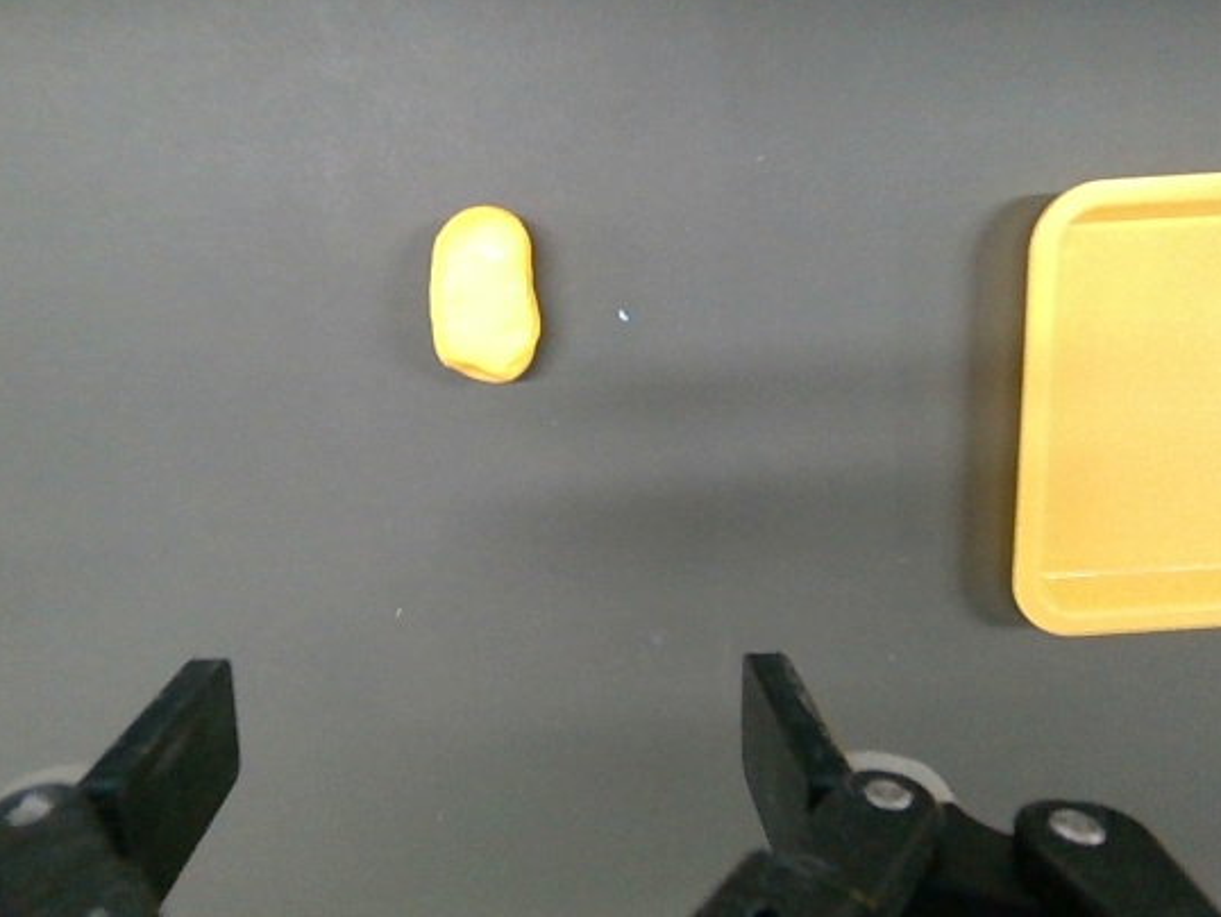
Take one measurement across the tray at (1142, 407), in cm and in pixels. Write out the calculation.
True size ≈ 26.4 cm
Opposite edges: (1140, 180), (1140, 629)
Size in pixels = 629 - 180 = 449 px
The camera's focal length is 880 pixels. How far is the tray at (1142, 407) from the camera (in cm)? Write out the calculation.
Depth = focal length * true size / size in pixels = 880 * 26.4 / 449 = 51.7 cm
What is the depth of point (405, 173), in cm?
48.3
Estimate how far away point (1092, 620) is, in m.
0.518
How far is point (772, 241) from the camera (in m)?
0.493
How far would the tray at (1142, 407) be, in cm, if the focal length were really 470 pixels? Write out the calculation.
Depth = focal length * true size / size in pixels = 470 * 26.4 / 449 = 27.6 cm
